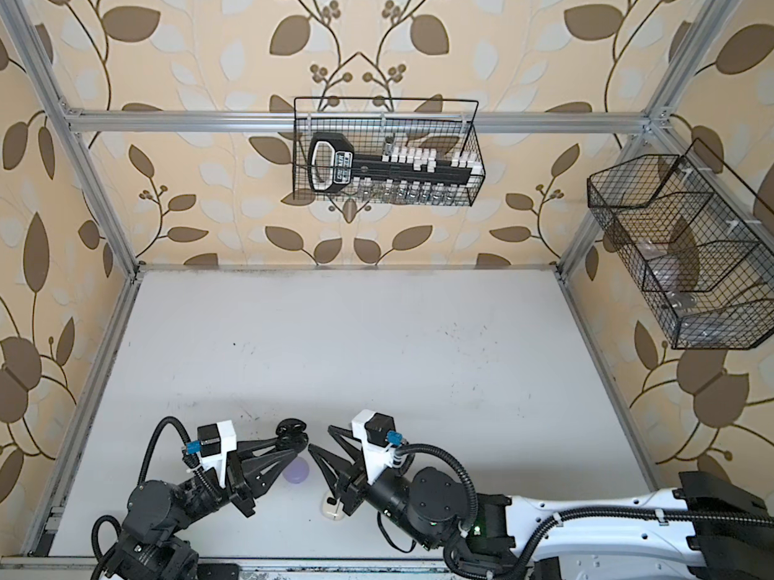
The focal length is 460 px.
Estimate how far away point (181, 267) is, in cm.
125.2
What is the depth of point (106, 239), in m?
1.154
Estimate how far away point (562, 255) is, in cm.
123.1
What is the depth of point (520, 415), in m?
0.953
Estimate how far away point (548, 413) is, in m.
0.953
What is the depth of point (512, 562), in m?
0.518
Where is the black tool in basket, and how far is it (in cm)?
(333, 166), 85.1 cm
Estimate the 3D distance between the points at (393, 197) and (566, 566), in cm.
66.3
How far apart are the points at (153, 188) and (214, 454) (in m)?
0.732
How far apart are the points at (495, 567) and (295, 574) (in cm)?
36.7
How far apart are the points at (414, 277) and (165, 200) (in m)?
0.660
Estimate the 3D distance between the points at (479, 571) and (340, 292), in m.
0.811
